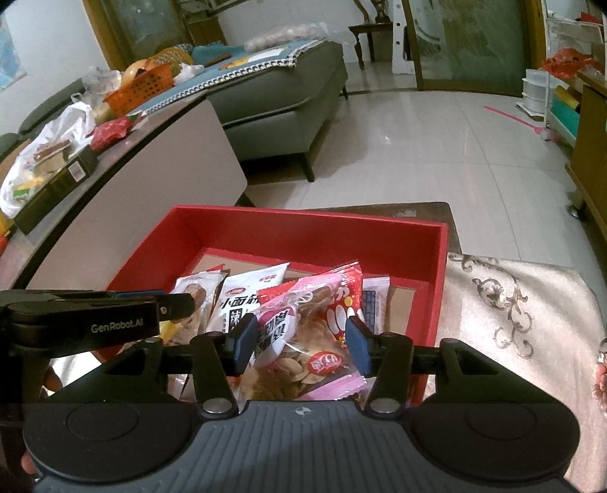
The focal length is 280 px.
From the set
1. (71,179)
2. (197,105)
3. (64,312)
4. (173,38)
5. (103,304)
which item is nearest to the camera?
(64,312)

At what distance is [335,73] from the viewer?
1.009 meters

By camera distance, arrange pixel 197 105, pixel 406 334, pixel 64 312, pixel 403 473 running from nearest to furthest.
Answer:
pixel 403 473 → pixel 64 312 → pixel 406 334 → pixel 197 105

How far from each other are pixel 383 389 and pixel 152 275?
0.951ft

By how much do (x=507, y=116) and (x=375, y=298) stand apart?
4.394 ft

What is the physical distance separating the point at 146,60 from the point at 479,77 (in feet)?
5.553

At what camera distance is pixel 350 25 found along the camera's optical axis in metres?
2.008

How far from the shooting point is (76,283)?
1.083ft

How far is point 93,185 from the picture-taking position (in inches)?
13.80

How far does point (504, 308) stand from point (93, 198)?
0.546 meters

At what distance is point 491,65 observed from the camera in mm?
1044

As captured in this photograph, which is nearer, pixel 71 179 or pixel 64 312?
pixel 64 312

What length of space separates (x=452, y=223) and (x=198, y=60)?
5.214 ft

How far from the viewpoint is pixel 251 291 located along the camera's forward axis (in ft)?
0.779

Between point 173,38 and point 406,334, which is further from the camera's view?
point 173,38

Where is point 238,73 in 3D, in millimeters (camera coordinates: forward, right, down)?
(613, -169, -479)

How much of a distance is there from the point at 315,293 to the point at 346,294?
0.017 metres

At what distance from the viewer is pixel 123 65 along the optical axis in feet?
5.244

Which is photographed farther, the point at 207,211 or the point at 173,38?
the point at 173,38

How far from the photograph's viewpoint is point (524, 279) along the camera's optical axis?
0.208 m

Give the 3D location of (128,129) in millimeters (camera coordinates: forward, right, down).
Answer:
(501, -395, -288)

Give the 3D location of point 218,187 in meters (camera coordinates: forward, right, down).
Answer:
(0.658, -0.207, -0.169)

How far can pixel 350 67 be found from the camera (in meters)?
2.057
